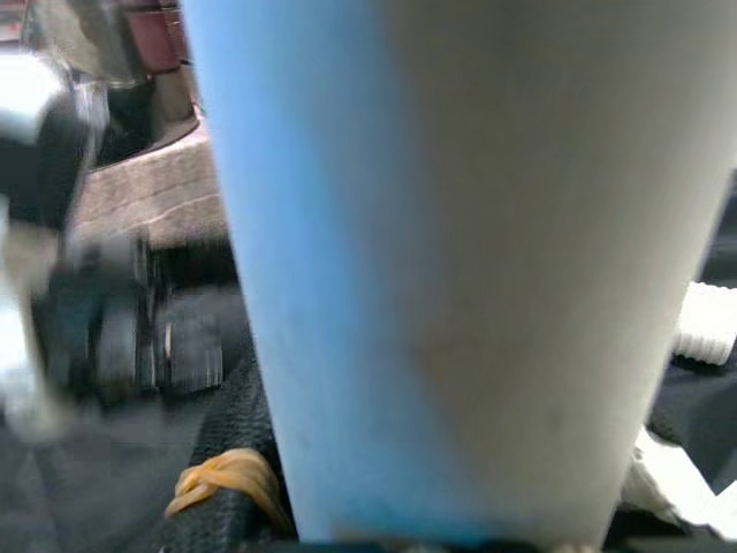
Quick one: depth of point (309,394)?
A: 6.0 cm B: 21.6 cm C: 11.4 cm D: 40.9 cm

A: 6.0 cm

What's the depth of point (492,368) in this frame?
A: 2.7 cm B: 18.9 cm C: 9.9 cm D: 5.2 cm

D: 5.2 cm

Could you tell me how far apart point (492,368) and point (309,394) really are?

2.4 cm

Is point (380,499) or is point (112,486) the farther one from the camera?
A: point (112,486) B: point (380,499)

A: point (112,486)

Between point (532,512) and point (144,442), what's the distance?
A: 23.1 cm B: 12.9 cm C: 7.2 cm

A: 23.1 cm

